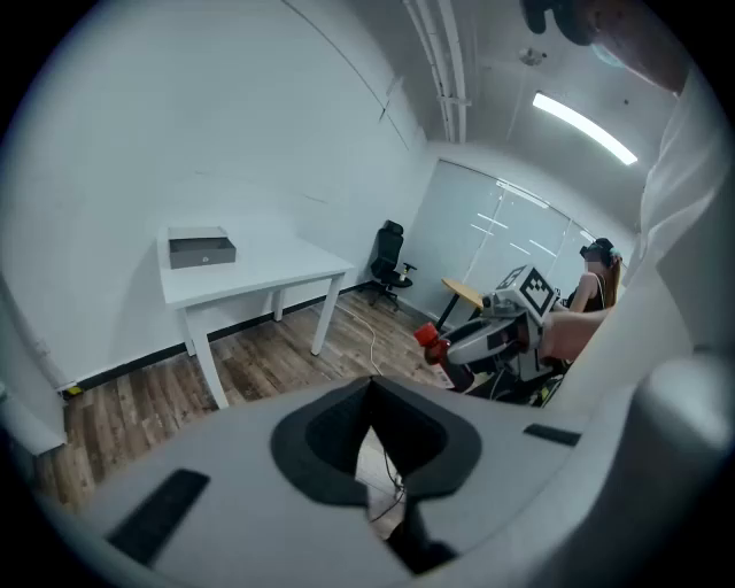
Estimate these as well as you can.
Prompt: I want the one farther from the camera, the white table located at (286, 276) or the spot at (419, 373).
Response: The spot at (419, 373)

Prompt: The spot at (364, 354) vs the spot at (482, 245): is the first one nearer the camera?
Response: Yes

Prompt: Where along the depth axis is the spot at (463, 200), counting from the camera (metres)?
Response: 2.13 m

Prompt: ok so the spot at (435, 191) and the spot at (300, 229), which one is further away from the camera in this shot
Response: The spot at (435, 191)

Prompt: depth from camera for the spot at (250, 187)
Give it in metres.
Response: 0.75 m

